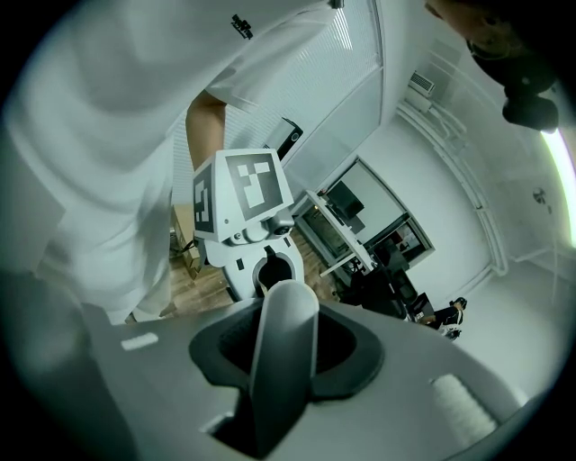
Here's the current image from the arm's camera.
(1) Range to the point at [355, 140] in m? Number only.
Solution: 1.72
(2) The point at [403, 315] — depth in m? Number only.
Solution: 0.79
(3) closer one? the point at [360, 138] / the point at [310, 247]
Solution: point at [360, 138]
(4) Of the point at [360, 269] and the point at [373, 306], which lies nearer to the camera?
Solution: point at [373, 306]
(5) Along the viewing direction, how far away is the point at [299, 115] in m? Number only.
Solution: 0.90
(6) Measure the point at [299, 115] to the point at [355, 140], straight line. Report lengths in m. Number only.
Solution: 1.34
